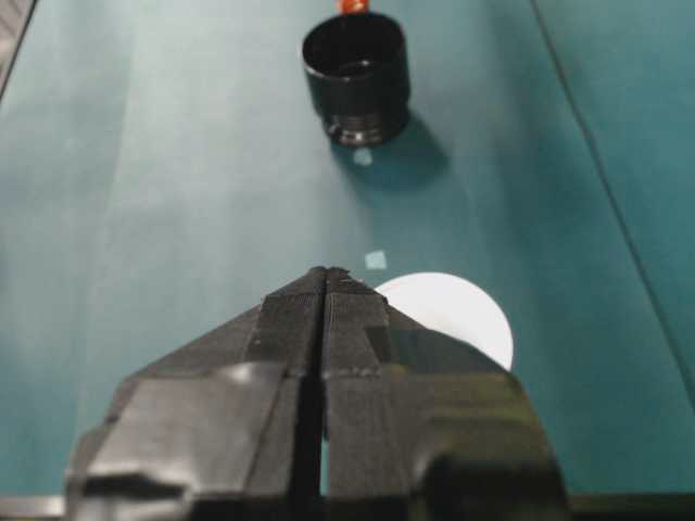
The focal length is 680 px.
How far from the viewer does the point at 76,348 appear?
42.2 cm

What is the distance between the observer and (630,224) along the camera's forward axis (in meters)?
0.415

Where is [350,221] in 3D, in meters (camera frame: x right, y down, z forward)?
(-0.007, -0.046, 0.449)

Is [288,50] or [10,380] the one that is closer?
[10,380]

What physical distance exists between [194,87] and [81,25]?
0.179 metres

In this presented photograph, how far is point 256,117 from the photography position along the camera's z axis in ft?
1.730

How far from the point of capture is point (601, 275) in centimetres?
39.7

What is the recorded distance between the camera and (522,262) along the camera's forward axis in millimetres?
411

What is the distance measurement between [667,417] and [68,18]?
639mm

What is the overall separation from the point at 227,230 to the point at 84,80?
0.248 m

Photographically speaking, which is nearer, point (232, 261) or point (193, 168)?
point (232, 261)

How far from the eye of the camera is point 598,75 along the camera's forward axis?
0.500m

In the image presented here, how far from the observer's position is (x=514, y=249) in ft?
1.369

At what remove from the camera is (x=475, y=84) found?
1.684 ft

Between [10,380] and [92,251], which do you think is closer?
[10,380]

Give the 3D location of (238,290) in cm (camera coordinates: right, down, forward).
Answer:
(-7.8, -0.1, 43.0)

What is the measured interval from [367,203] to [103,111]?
25.9 cm
